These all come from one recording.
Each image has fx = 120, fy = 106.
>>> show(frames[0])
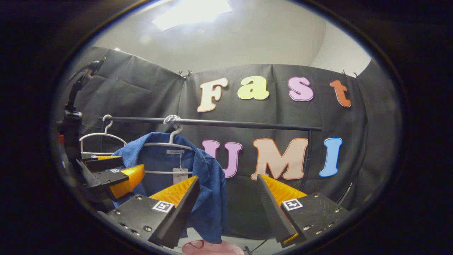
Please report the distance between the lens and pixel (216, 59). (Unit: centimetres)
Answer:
115.0 cm
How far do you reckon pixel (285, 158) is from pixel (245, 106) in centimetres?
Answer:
48.2 cm
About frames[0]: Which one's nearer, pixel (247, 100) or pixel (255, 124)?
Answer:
pixel (255, 124)
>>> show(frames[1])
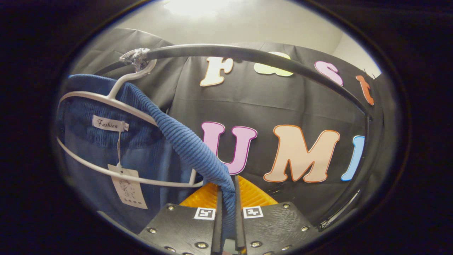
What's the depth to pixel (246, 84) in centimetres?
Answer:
55.8 cm
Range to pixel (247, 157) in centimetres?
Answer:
50.5 cm
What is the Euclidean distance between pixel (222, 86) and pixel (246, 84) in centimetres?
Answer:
14.0 cm
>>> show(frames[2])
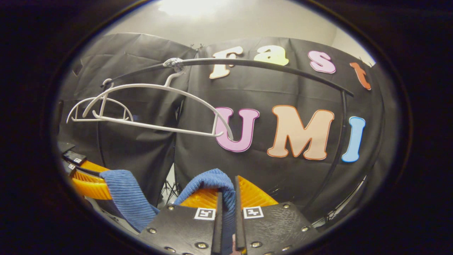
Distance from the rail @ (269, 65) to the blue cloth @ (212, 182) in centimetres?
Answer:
25.2 cm
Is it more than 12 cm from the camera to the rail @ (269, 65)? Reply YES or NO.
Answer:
YES
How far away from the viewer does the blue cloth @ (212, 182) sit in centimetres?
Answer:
10.6 cm
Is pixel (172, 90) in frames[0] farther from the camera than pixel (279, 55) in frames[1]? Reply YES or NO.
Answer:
YES
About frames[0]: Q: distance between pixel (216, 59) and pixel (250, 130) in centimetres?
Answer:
114.1 cm
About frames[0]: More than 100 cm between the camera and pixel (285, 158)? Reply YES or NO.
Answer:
NO
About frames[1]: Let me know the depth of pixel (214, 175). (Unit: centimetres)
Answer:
10.6 cm
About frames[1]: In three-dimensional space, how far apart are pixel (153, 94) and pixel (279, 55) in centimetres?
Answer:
89.5 cm
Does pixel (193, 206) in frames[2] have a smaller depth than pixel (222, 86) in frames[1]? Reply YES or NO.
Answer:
YES
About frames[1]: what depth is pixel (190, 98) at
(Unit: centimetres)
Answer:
67.9 cm
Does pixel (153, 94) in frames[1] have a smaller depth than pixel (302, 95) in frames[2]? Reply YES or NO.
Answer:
NO
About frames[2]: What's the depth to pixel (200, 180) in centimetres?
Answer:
10.4 cm
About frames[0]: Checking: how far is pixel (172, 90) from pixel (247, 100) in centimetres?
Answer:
76.8 cm
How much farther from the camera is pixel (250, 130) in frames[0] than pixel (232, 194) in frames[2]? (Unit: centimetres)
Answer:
61.4 cm
